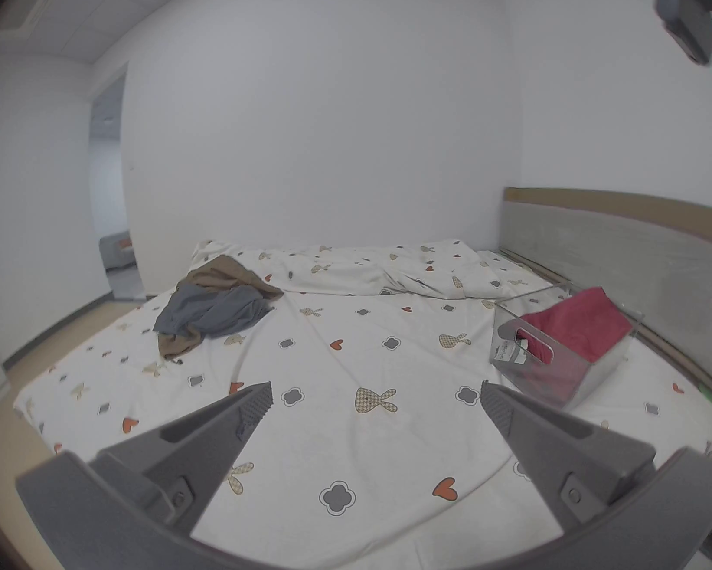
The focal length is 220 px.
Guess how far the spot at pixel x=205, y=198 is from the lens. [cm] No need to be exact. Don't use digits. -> one hundred thirty-four centimetres
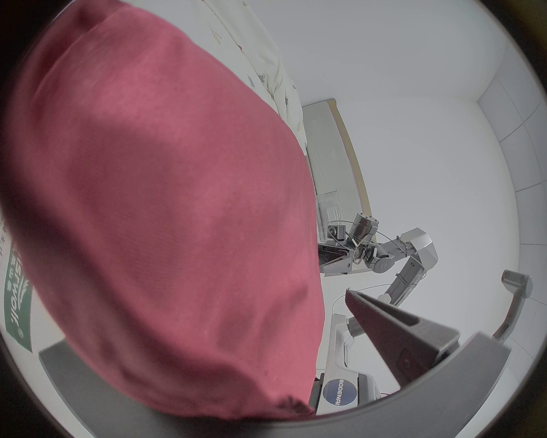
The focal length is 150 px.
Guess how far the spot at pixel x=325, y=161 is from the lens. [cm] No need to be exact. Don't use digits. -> one hundred seven centimetres
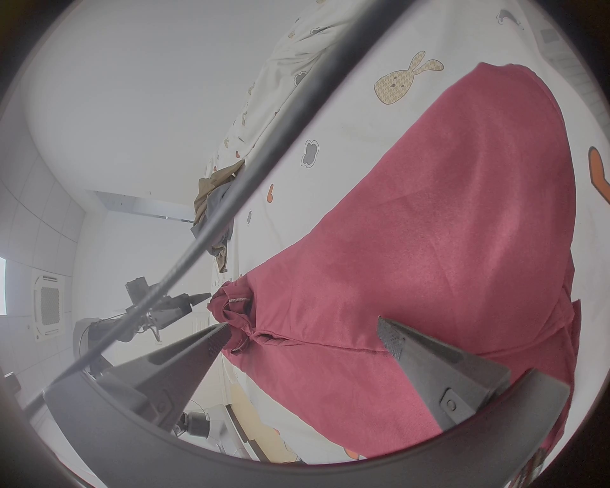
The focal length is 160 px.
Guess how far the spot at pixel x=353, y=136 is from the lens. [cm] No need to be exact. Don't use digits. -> sixteen centimetres
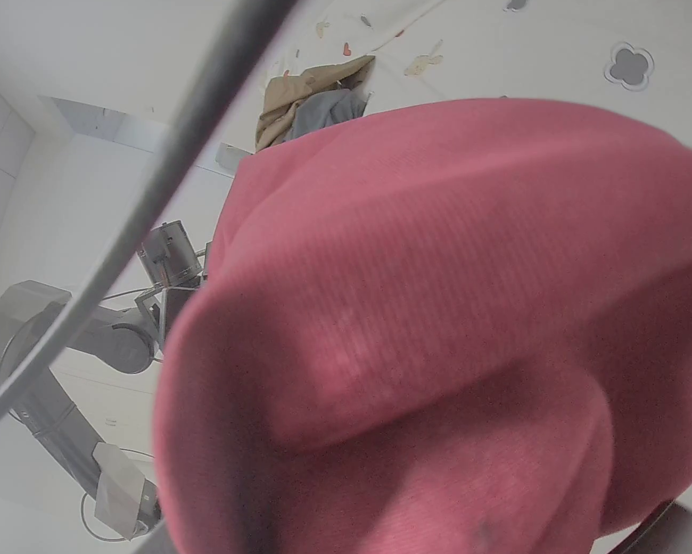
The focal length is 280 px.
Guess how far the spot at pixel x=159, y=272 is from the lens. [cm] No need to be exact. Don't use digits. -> twenty-three centimetres
